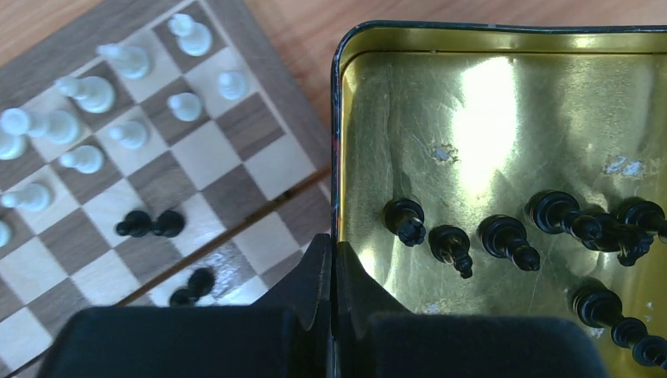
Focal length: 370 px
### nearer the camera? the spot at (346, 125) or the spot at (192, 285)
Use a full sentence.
From the camera's viewpoint, the closer of the spot at (346, 125) and the spot at (192, 285) is the spot at (346, 125).

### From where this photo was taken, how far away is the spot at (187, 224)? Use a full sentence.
Measured from the camera, the spot at (187, 224) is 8.7 inches away.

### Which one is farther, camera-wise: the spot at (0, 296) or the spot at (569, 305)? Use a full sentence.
Between the spot at (0, 296) and the spot at (569, 305), the greater distance from the camera belongs to the spot at (0, 296).

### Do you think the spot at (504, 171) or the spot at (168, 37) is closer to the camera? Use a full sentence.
Of the spot at (504, 171) and the spot at (168, 37), the one in front from the camera's view is the spot at (504, 171).

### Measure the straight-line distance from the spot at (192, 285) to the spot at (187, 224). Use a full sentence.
As the crow flies, the spot at (192, 285) to the spot at (187, 224) is 1.4 inches.

